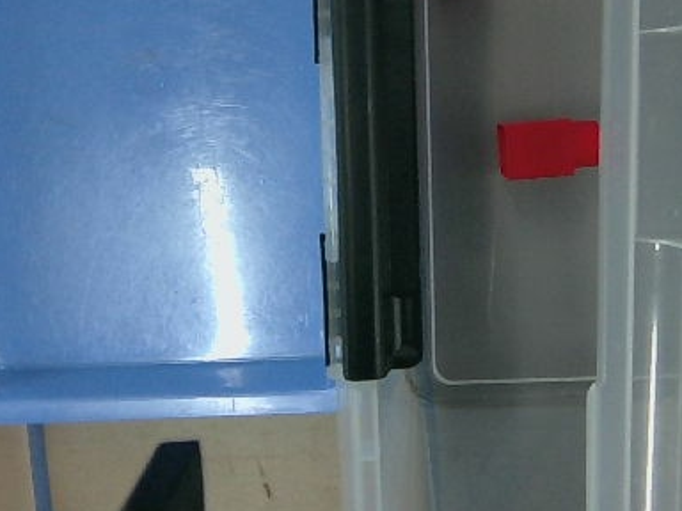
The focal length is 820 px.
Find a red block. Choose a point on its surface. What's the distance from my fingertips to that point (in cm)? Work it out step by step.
Where the fingertips would meet: pixel (458, 447), depth: about 16.0 cm
Red block: pixel (542, 148), depth: about 44.7 cm
Ahead = object depth - fingertip depth = 44.7 - 16.0 = 28.7 cm
Right of the fingertips: about 6.7 cm
Down from the fingertips: about -5.8 cm
Distance = sqrt(ahead^2 + right^2 + down^2) = sqrt(28.7^2 + 6.7^2 + (-5.8)^2) = 30.0 cm
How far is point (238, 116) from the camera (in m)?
0.479
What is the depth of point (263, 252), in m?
0.486
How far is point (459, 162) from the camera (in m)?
0.482
